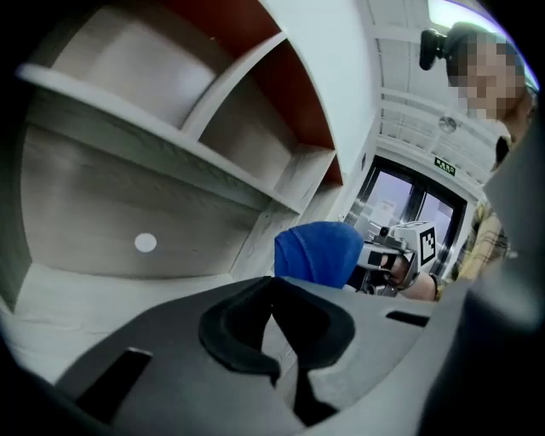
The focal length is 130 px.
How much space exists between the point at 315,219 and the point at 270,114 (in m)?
0.458

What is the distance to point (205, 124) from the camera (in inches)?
4.33

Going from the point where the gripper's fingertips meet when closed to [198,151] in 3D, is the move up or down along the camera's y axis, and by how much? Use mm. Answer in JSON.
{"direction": "up", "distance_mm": 124}

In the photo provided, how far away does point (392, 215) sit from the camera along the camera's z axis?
5.448 feet

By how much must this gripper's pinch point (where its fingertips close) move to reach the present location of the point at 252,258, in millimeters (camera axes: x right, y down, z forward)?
(-75, 86, 307)

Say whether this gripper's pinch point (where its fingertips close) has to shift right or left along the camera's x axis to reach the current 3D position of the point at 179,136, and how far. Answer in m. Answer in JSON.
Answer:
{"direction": "left", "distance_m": 0.098}

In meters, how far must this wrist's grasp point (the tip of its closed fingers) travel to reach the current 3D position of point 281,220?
0.276

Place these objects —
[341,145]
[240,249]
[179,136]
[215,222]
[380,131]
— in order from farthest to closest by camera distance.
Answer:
[380,131] > [341,145] > [240,249] > [215,222] > [179,136]

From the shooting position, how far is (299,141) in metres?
0.394

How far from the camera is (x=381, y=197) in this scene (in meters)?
1.785

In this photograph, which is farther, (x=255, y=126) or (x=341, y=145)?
(x=341, y=145)

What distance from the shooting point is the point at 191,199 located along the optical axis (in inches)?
10.18

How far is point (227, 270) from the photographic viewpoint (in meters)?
0.455

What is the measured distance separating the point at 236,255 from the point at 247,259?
0.050 m

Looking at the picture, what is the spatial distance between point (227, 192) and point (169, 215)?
0.468 feet

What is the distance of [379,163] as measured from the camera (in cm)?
183.9

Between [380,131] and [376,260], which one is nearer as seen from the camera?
[376,260]

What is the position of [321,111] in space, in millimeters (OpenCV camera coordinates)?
(106, -230, 223)

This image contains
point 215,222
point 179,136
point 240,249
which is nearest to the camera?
point 179,136

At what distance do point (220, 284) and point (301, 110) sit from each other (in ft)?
1.840

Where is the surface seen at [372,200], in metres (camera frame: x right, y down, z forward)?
(1.709, -0.281, 1.868)

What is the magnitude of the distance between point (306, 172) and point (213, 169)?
0.259 metres

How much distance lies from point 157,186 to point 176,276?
263 millimetres

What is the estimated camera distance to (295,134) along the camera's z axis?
36.4 centimetres

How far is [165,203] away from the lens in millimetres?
221

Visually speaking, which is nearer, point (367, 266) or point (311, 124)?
point (367, 266)

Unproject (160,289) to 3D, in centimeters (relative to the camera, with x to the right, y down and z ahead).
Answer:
(-28.8, 18.6, 24.3)
